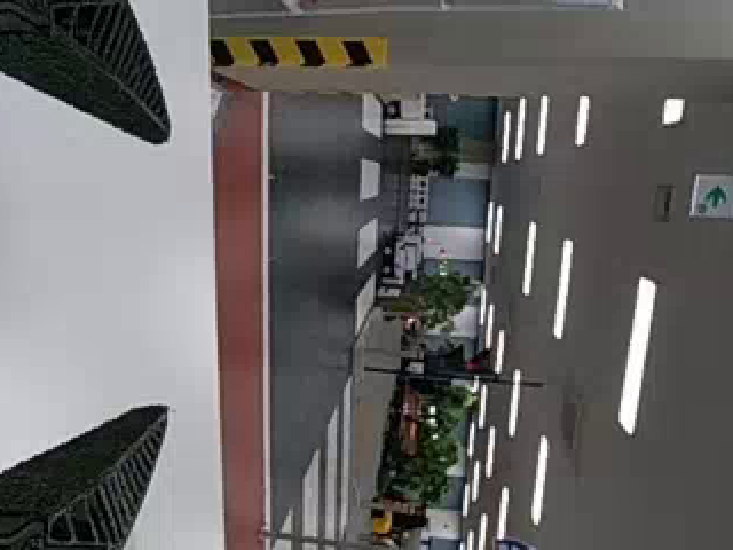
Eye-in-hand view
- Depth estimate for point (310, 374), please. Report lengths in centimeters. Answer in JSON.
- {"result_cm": 451.6}
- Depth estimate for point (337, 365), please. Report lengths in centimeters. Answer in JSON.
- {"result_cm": 576.5}
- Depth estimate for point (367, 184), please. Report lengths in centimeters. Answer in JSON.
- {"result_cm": 724.5}
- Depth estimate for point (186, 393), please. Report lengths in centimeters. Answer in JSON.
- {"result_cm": 47.7}
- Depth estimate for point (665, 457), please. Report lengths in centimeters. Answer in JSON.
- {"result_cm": 337.3}
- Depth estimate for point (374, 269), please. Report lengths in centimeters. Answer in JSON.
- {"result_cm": 849.5}
